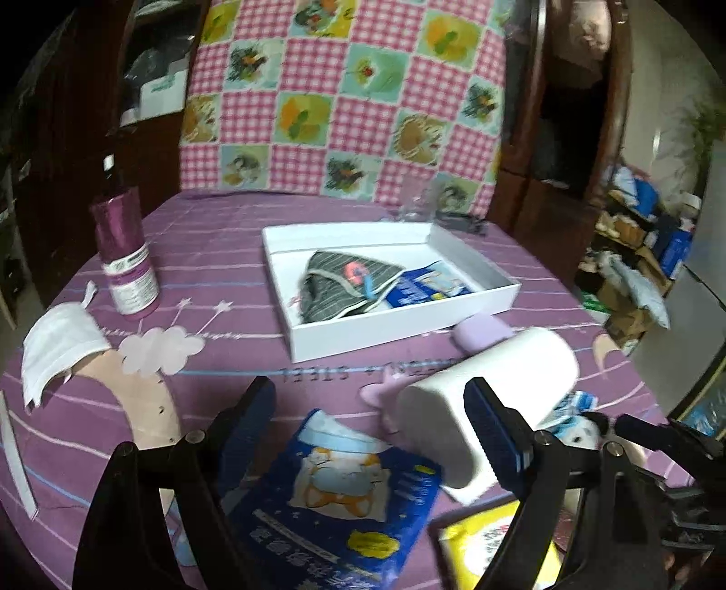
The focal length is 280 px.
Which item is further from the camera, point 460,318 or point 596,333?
point 596,333

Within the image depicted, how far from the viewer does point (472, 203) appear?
636 mm

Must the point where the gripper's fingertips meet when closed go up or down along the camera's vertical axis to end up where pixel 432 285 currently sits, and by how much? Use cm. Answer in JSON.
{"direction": "up", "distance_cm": 5.8}

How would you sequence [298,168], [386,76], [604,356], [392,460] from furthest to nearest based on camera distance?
[298,168], [386,76], [604,356], [392,460]

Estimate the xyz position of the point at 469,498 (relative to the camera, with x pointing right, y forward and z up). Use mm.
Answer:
(61, 132, -118)

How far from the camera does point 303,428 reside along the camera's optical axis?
0.551ft

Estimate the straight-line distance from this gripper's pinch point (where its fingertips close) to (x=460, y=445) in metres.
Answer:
0.06

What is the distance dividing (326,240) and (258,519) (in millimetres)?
336

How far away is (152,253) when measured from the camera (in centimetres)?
32.2

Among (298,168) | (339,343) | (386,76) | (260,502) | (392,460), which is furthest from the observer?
(298,168)

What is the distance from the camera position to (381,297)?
0.27m

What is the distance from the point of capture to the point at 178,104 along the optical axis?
40.7cm

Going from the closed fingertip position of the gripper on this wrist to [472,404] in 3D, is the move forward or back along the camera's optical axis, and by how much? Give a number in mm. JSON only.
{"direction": "back", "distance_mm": 28}

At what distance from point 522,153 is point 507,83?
19.6 centimetres

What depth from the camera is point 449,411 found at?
131 mm

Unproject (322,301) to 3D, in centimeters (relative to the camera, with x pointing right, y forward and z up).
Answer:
(-3.8, 22.6, 0.3)

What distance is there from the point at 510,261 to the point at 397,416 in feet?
1.33

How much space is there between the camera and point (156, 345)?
0.20m

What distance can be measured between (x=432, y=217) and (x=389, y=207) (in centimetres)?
12.0

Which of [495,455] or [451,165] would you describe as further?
[451,165]

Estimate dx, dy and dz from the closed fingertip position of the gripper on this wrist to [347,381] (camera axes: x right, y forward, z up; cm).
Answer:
(-1.7, 8.0, -2.5)

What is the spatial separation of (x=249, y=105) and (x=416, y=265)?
1.571ft

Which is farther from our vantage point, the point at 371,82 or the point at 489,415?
the point at 371,82

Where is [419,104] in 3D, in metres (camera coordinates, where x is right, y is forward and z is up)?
(0.101, 0.448, 0.403)

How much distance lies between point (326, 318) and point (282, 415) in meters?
0.08

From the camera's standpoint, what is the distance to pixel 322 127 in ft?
1.59

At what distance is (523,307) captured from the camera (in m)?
0.34
